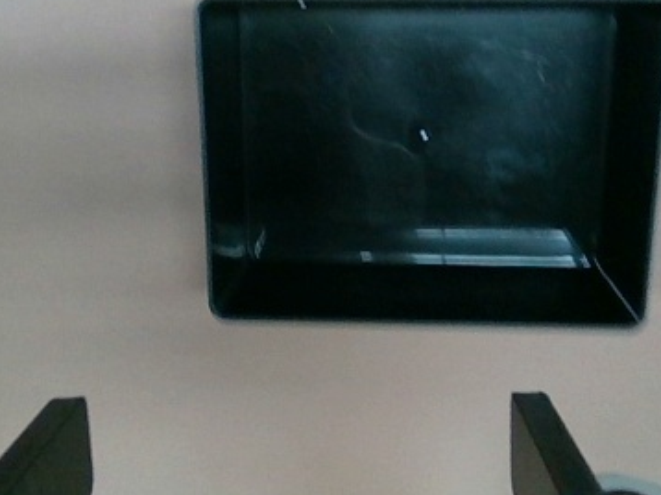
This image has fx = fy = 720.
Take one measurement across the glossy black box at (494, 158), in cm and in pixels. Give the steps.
True span ≈ 33.4 cm
Opposite edges: (206, 157), (659, 160)
Apparent span = √((659 − 206)² + (160 − 157)²) = 453 px
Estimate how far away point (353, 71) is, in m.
0.595
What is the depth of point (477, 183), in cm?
61.1
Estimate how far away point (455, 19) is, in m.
0.579
